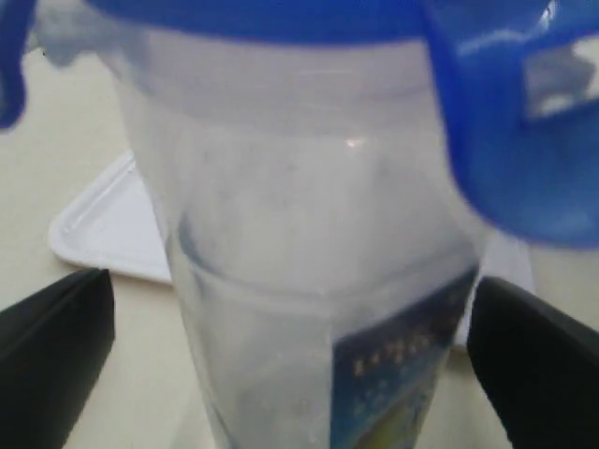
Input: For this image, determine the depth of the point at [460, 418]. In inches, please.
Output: 7.4
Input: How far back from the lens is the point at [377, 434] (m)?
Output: 0.109
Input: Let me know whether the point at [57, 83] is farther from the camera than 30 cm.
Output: yes
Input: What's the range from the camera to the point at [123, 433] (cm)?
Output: 18.6
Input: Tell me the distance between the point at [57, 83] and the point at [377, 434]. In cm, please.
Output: 47.4
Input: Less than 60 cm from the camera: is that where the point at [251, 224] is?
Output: yes
